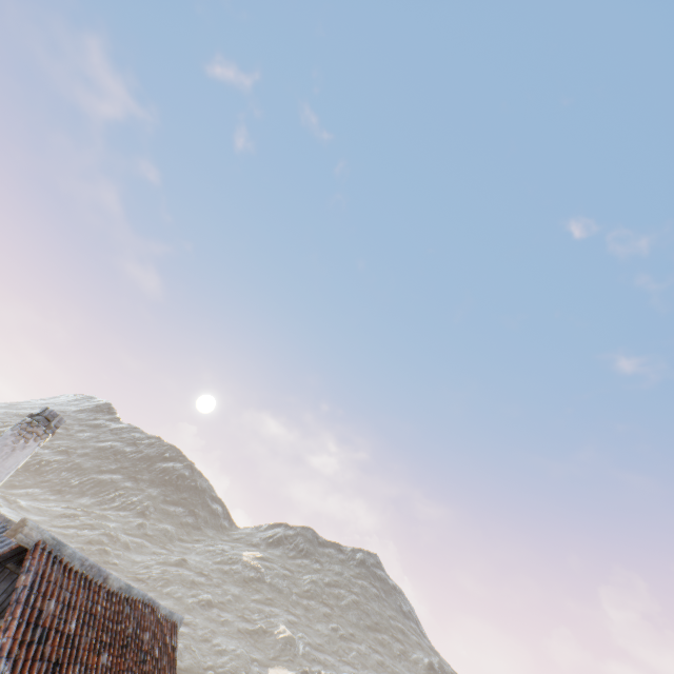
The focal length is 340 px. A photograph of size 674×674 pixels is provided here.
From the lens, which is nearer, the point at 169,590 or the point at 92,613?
the point at 92,613

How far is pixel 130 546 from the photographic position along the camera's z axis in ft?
203

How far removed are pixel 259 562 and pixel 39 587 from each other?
88.0 m

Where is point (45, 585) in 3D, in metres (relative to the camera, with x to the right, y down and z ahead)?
(-5.20, 4.43, 6.02)

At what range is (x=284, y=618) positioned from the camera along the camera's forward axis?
59.8 m

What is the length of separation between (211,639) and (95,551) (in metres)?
24.5

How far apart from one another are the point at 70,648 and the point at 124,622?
2148mm

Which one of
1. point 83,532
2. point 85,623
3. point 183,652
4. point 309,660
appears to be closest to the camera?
point 85,623

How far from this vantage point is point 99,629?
23.4 feet

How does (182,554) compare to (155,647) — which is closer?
(155,647)

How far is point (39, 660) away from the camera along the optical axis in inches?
220

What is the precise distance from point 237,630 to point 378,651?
111 ft

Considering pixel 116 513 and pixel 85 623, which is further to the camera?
pixel 116 513

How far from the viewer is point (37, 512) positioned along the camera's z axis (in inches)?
2377

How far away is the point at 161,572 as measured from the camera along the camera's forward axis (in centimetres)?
5641

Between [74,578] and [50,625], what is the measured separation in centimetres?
90

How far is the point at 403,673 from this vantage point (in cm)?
6241

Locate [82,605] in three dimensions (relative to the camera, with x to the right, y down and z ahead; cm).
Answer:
(-514, 541, 680)

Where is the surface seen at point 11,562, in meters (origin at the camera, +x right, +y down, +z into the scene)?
(-5.80, 4.02, 5.99)

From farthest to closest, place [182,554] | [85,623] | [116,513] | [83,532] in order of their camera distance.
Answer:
[116,513] → [182,554] → [83,532] → [85,623]

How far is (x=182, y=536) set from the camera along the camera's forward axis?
260ft

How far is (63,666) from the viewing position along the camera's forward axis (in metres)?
6.00

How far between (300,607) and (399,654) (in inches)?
887
